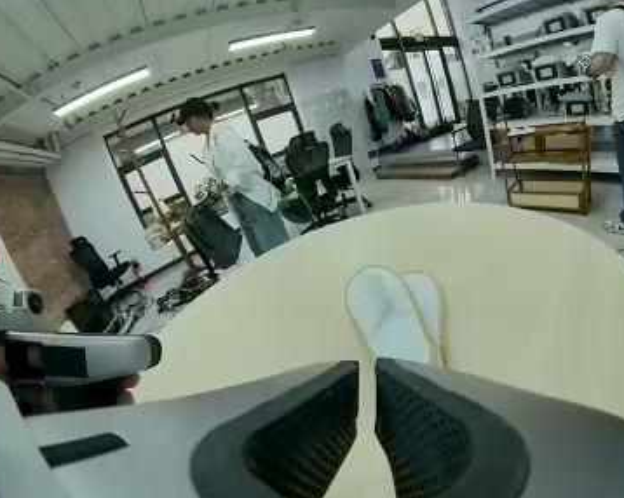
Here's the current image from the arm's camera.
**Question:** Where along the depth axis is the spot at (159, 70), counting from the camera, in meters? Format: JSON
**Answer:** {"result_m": 3.336}

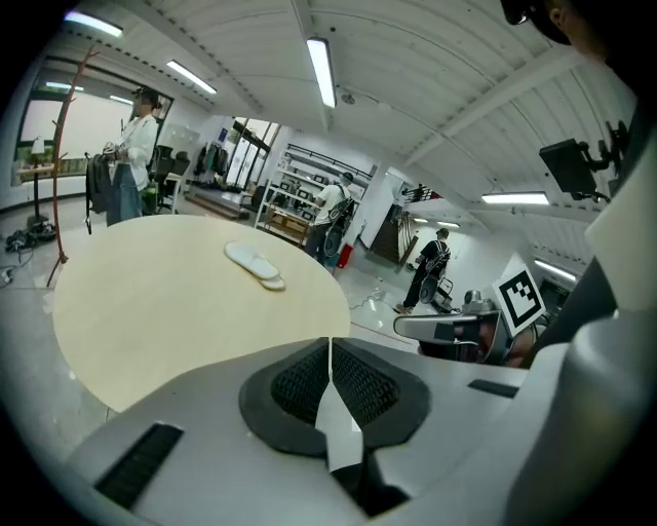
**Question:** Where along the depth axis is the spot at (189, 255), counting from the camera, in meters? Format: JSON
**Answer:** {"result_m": 0.414}

